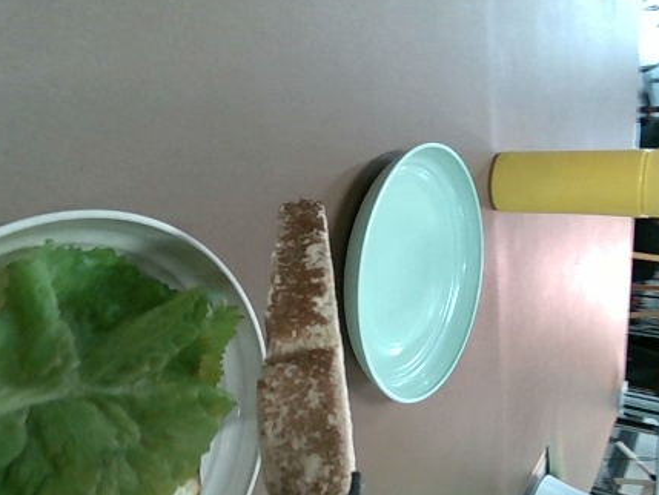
Q1. Which sits in front relative to the camera, the spot at pixel (x=208, y=269) or the spot at pixel (x=395, y=196)?
A1. spot at pixel (x=208, y=269)

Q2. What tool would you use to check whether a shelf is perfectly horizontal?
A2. A spirit level

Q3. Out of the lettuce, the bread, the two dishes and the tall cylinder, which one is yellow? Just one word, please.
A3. Cylinder

Q4. In this picture, how far from the camera is the lettuce @ (x=48, y=398), in cm?
A4. 21.7

Q5. Could you estimate how far the plate @ (x=231, y=454) is from the camera, in cm?
A5. 31.6

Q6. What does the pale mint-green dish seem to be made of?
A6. Plastic, by the look of it

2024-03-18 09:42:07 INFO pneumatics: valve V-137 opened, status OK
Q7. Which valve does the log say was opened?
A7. Valve V-137

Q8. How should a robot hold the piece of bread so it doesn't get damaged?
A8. Grip it lightly so that it doesn't get squashed or torn.

